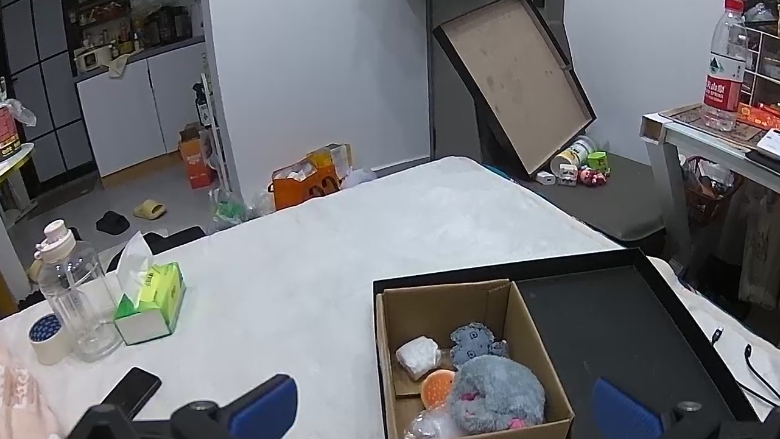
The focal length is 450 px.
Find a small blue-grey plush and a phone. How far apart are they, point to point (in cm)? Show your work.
Small blue-grey plush: pixel (474, 343), depth: about 51.9 cm
Phone: pixel (133, 388), depth: about 49.8 cm
Gap in the image plane: about 46.8 cm
Depth gap = 51.9 - 49.8 = 2.1 cm
Straight-line distance = sqrt(gap in the image plane^2 + depth gap^2) = sqrt(46.8^2 + 2.1^2) = 46.8 cm
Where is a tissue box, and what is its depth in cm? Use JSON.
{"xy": [151, 303], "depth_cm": 58.1}
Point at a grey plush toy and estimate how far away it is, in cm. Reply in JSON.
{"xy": [498, 394], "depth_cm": 37.6}
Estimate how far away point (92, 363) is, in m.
0.55
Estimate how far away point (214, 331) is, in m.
0.61
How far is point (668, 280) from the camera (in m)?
0.64
